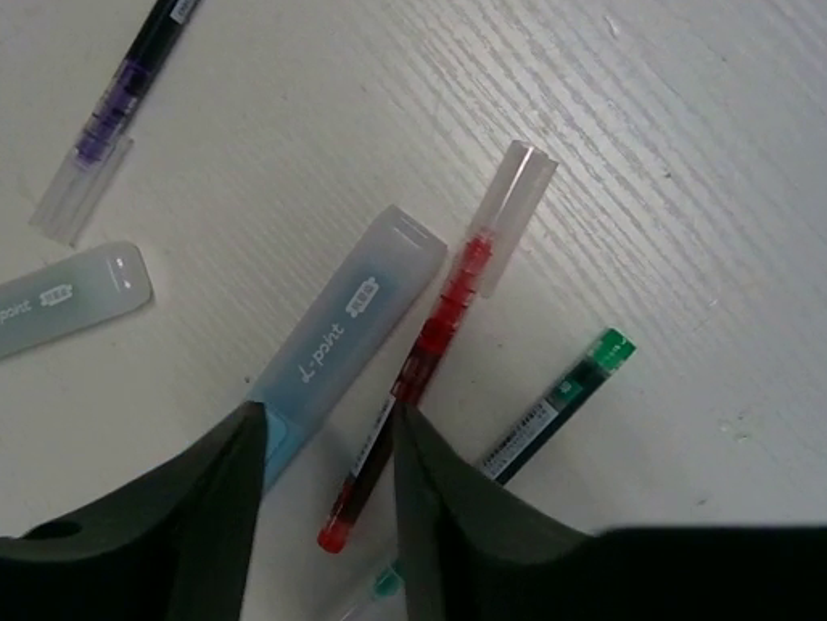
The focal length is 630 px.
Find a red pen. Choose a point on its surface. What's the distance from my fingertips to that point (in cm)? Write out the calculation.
Where the fingertips would meet: at (329, 417), depth ≈ 14.9 cm
Red pen: at (525, 172), depth ≈ 18.0 cm
Forward = object depth - fingertip depth = 18.0 - 14.9 = 3.1 cm
Right of the fingertips ≈ 5.5 cm
Down from the fingertips ≈ -6.6 cm
Total distance = sqrt(forward^2 + right^2 + down^2) = sqrt(3.1^2 + 5.5^2 + (-6.6)^2) = 9.1 cm
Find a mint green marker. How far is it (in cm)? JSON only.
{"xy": [95, 285], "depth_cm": 21.1}
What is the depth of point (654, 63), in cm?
17.5
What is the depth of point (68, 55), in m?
0.210
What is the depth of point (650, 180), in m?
0.179
